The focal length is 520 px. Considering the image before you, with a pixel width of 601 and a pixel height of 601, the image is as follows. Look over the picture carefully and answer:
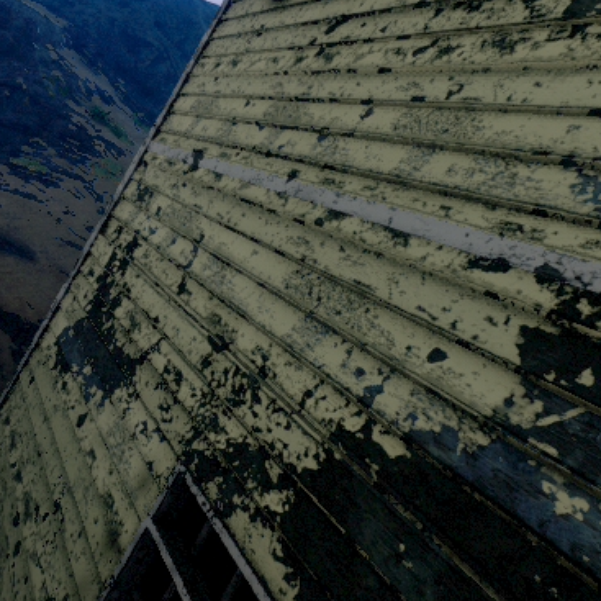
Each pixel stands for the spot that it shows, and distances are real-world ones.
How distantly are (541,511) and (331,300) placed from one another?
4.30 feet

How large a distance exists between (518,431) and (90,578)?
2687mm

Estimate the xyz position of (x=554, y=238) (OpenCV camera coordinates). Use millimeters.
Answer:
(916, -226, 1906)

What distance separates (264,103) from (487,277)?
101 inches

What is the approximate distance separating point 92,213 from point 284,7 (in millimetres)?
14801

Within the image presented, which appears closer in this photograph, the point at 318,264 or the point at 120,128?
the point at 318,264

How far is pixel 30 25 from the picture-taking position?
2747 centimetres

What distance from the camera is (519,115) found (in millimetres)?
2238

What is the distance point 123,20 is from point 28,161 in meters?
25.5

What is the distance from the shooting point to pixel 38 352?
528cm

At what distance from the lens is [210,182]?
13.2 feet

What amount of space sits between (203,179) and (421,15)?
1.97 metres

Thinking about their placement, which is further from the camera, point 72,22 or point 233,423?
point 72,22

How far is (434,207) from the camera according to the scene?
236 centimetres

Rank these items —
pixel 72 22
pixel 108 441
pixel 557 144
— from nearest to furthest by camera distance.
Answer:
1. pixel 557 144
2. pixel 108 441
3. pixel 72 22

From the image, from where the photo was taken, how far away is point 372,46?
10.6 feet

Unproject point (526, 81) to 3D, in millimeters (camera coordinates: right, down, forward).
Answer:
(978, -952, 2279)

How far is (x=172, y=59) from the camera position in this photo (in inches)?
1533

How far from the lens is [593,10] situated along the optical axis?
216 cm

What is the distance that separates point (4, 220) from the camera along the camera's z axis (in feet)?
46.7

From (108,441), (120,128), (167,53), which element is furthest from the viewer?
(167,53)

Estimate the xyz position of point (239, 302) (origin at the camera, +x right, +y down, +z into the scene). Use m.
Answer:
(-0.36, 0.01, 3.13)

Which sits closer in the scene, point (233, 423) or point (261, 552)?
point (261, 552)
